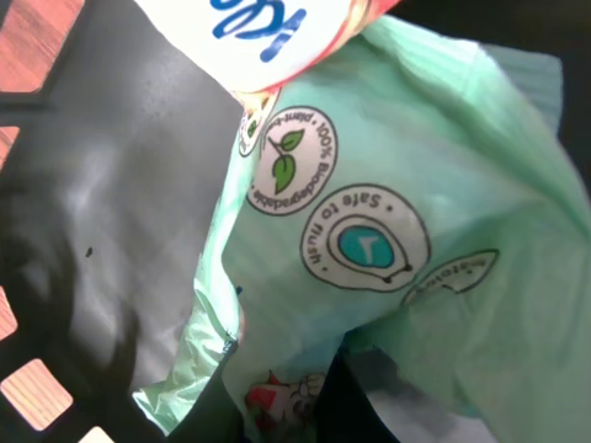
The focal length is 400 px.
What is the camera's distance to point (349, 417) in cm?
6.1

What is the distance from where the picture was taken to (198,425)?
58 mm

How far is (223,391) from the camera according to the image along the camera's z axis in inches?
2.64

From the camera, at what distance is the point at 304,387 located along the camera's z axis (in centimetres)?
7.2

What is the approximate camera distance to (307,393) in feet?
0.239

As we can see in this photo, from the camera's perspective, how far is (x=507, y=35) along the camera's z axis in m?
0.090
